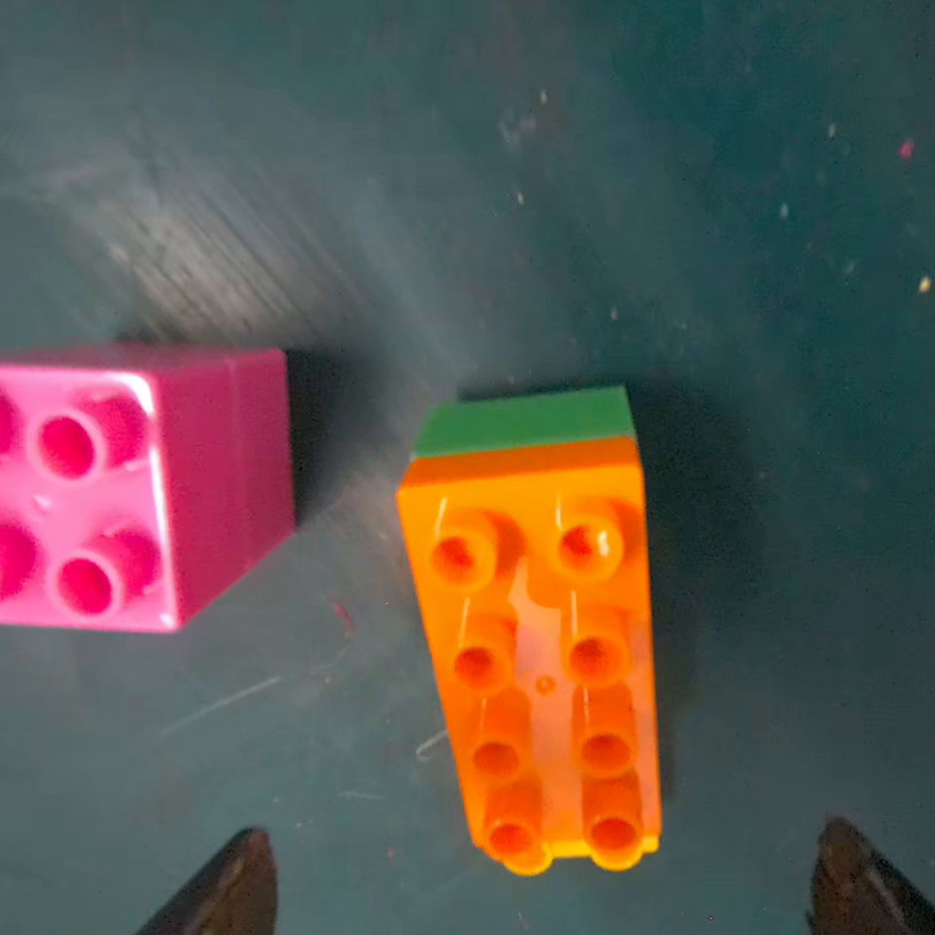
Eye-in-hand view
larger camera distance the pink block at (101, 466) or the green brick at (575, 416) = the green brick
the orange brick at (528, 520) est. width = 3 cm
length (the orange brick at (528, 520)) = 7 cm
